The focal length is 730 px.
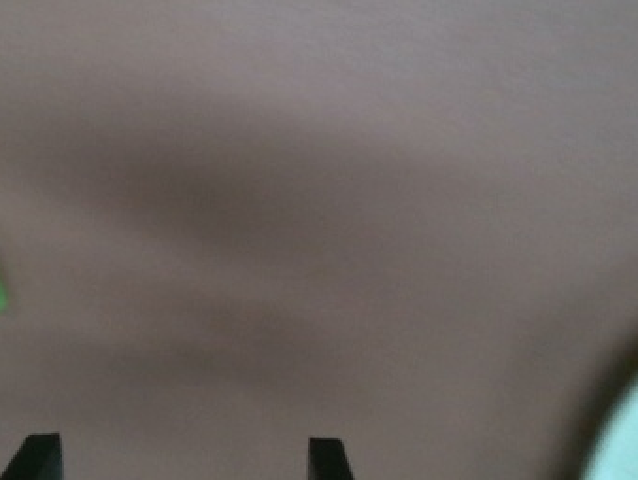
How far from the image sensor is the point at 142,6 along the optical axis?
0.241 m

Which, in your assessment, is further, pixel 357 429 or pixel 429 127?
pixel 357 429

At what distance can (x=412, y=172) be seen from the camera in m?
0.259

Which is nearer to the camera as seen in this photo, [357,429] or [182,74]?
[182,74]

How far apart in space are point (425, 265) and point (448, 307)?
1.8cm

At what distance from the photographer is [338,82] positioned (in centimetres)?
25.0

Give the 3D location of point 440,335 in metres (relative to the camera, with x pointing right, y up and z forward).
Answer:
(0.044, -0.034, 0.274)

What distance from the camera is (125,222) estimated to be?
10.20 inches

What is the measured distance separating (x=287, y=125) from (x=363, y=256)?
0.177 ft

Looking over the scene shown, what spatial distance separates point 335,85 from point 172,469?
0.523 ft

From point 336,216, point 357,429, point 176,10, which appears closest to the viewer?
point 176,10

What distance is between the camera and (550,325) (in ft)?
0.902

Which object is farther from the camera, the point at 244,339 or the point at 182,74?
the point at 244,339

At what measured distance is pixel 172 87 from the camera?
24.8cm

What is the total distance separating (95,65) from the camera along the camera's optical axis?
245 mm

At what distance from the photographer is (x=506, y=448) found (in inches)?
11.29

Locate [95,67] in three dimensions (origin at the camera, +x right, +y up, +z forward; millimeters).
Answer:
(-78, 60, 245)

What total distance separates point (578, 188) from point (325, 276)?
93mm

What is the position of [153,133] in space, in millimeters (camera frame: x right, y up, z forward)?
(-58, 38, 252)

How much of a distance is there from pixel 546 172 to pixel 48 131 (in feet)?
0.574

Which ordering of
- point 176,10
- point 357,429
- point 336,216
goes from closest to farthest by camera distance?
point 176,10, point 336,216, point 357,429

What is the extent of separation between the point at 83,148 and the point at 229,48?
0.205ft

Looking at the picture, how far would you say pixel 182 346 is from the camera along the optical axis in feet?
0.892
